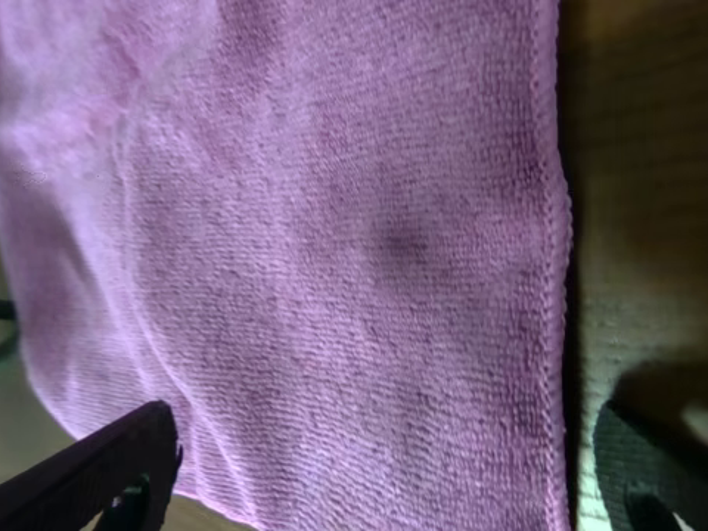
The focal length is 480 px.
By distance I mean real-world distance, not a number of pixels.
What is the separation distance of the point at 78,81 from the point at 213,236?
9.8 cm

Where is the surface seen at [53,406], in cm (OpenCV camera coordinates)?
(-14.8, 7.0, 24.4)

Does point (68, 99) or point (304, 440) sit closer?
point (304, 440)

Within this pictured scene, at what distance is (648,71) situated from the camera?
78 millimetres

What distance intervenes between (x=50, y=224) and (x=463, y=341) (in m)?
0.225

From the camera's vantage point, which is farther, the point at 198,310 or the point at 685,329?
the point at 198,310

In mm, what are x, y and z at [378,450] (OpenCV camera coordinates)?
(7, 49, 128)

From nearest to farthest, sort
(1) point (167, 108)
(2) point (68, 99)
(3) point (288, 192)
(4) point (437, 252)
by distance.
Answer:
(4) point (437, 252) → (3) point (288, 192) → (1) point (167, 108) → (2) point (68, 99)

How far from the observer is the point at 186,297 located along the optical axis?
0.166 m

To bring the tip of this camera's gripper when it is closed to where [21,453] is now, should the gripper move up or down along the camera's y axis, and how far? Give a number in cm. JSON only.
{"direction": "down", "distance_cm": 9.9}

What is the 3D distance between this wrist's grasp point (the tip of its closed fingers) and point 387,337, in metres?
0.032

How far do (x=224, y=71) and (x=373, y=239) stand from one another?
0.070 meters

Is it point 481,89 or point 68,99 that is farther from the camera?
point 68,99

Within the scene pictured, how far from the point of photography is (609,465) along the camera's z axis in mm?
84

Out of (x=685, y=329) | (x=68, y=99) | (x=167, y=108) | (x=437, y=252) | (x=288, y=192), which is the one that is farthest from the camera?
(x=68, y=99)

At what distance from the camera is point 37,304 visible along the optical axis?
0.263m

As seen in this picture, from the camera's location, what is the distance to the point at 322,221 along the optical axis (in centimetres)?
13.0

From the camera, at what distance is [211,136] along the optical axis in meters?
0.150

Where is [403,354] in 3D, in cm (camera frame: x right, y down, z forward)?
(1.3, 2.2, 12.0)

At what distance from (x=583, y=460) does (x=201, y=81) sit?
144mm

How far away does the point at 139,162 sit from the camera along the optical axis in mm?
170

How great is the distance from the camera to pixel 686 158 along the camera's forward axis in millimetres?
76

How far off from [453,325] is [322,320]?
4.2 cm

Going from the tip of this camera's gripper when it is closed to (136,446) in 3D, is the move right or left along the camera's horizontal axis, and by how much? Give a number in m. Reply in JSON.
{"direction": "left", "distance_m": 0.043}

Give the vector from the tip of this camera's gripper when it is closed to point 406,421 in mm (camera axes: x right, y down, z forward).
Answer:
(8, 5, 26)

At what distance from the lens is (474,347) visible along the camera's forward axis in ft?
0.343
